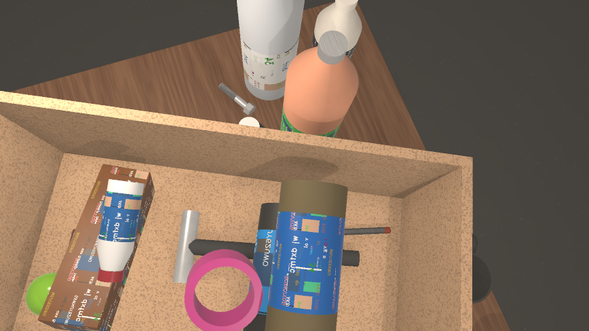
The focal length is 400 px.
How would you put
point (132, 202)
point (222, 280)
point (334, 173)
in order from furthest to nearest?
point (222, 280), point (334, 173), point (132, 202)

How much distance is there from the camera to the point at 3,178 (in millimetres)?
528

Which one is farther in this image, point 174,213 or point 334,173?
point 174,213

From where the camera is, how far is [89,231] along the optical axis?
541 millimetres

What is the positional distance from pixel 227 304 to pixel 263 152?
0.262 metres

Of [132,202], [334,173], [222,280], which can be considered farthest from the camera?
[222,280]

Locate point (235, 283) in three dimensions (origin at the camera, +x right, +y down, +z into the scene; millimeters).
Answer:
(-94, 186, 633)

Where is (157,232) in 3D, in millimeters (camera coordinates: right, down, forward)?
(-220, 107, 645)

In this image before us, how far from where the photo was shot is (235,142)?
0.501 metres

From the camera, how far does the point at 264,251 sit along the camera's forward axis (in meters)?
0.574

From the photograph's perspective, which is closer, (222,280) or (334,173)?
(334,173)

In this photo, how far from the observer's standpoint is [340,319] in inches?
24.85

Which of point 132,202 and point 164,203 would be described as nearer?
point 132,202

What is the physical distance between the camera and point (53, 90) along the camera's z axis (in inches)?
27.43

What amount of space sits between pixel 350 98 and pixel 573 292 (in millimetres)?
1292

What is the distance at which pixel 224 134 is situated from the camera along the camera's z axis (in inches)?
18.70

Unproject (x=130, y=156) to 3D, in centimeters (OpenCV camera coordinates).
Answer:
(-25.9, -1.4, 63.4)

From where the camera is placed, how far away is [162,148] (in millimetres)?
566

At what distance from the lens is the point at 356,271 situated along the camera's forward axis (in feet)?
2.139

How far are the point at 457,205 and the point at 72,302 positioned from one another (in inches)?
19.08

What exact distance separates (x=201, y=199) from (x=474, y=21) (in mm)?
1382

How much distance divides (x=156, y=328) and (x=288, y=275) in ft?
0.883

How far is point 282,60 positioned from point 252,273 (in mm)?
308
